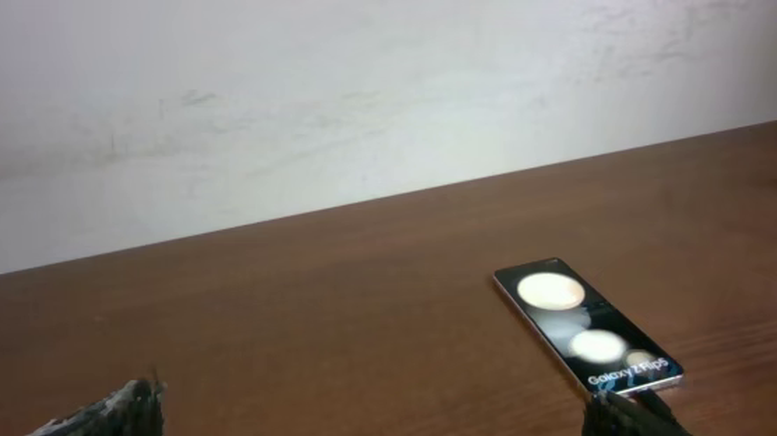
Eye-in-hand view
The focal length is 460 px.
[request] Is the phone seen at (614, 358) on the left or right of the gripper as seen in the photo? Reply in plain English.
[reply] To line up with the phone seen at (614, 358), the gripper must shift right.
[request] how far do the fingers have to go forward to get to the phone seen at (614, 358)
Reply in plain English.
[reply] Only counting the approach direction, the phone seen at (614, 358) is forward of the fingertip plane by 7.4 in.
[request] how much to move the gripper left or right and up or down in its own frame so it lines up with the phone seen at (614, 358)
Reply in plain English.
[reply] In the end effector's frame, pointing the fingers straight at the phone seen at (614, 358) calls for a shift of 6.6 in to the right and 5.5 in down.
